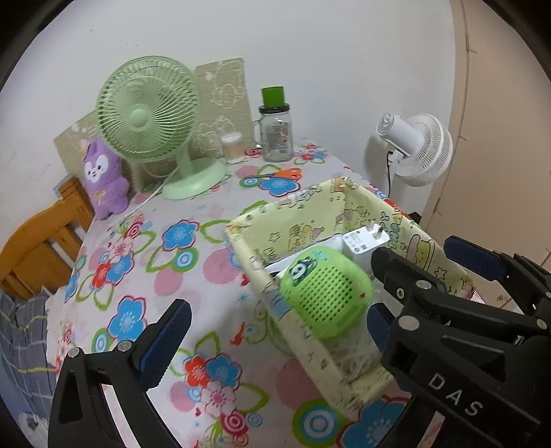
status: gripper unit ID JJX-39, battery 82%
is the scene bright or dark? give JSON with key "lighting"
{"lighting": "bright"}
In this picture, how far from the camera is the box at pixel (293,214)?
23.3 centimetres
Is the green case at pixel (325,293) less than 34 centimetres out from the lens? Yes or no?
yes
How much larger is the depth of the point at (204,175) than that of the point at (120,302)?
19.3 centimetres
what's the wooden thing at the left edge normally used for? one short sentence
It's a chair, used for sitting on.
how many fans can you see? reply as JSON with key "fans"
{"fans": 2}
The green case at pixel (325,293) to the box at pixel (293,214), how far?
9.8 centimetres
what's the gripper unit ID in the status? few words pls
JJX-39
